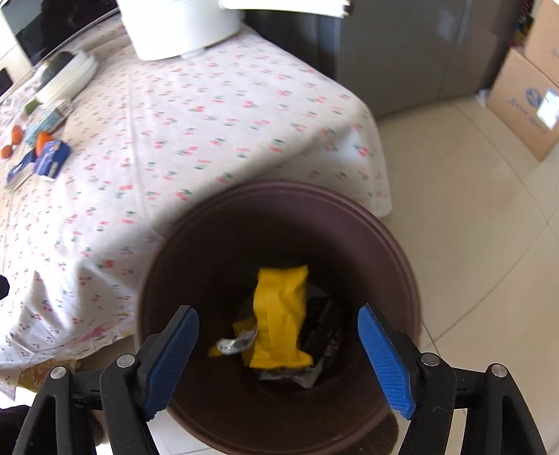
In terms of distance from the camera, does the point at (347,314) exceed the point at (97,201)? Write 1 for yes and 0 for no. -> 1
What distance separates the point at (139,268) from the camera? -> 0.231 m
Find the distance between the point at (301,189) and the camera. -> 0.230 m
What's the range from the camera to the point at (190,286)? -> 0.271 m
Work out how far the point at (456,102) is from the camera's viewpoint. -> 0.612 m
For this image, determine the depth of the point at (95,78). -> 0.364 m
